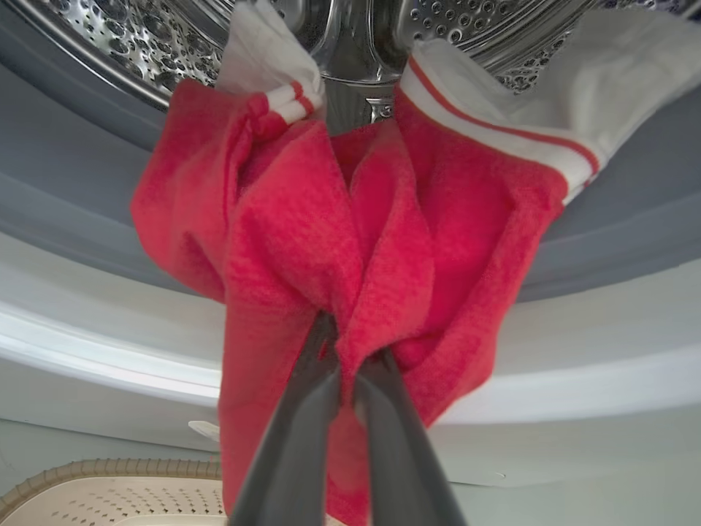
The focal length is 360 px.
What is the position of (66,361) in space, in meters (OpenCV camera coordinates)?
(-0.118, 0.041, 0.147)

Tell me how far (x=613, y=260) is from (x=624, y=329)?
5.1 centimetres

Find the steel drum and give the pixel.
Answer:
[177,36]

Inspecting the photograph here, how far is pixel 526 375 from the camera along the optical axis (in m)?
0.147

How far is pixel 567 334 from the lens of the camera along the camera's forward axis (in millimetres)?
124

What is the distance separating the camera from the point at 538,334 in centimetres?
12.7

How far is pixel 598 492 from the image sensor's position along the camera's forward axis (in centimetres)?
42.7

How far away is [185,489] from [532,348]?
0.760 ft

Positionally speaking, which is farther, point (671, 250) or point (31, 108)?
point (31, 108)

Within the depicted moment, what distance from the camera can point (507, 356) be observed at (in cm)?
14.2

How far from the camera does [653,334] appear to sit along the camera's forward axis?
11.8 cm

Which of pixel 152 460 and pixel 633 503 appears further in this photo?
pixel 633 503

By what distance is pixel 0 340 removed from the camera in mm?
135

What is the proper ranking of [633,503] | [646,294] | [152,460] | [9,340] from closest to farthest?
[646,294] < [9,340] < [152,460] < [633,503]

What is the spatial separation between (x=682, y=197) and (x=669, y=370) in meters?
0.088

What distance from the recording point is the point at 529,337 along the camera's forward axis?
0.130 meters

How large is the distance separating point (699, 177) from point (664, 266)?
25 mm

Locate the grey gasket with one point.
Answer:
[31, 168]

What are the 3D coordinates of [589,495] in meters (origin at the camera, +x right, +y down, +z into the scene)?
(0.286, 0.279, 0.422)
